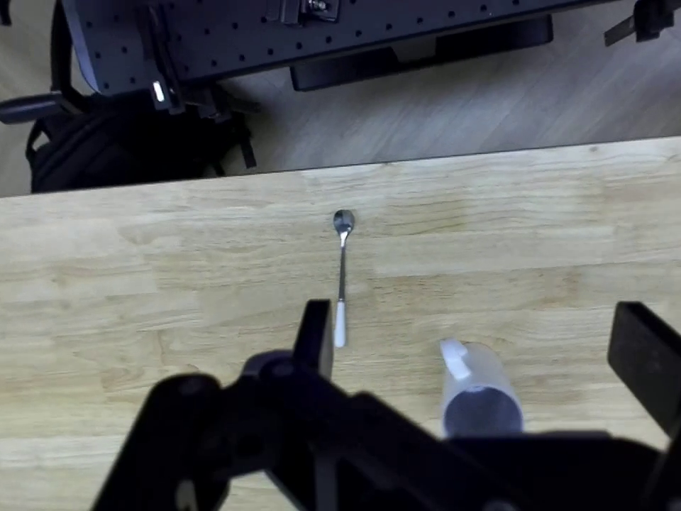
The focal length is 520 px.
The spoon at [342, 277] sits 25.3 inches from the camera.
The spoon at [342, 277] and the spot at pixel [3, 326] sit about 18.8 inches from each other.
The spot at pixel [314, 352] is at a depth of 5.0 inches.
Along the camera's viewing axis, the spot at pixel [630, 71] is 44.6 inches out.
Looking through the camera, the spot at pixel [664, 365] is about 4.9 inches away.
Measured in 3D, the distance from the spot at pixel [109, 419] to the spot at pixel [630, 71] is 48.5 inches.
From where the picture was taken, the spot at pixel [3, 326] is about 29.3 inches away.
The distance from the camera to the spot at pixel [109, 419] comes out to 29.7 inches.
